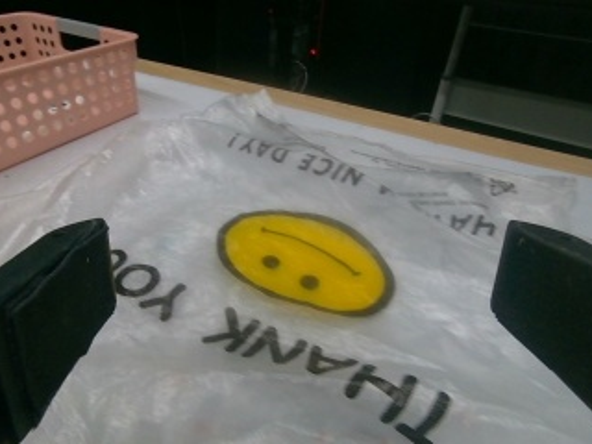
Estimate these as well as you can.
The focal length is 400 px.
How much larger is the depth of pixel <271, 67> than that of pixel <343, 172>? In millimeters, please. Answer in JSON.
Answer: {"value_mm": 1358}
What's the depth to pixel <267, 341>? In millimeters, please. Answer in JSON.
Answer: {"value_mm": 208}
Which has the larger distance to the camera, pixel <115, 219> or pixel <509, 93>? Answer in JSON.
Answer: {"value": "pixel <509, 93>"}
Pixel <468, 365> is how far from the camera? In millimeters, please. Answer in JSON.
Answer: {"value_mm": 199}
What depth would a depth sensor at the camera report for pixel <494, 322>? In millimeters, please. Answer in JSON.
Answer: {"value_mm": 221}
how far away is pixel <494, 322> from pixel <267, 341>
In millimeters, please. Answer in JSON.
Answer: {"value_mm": 122}
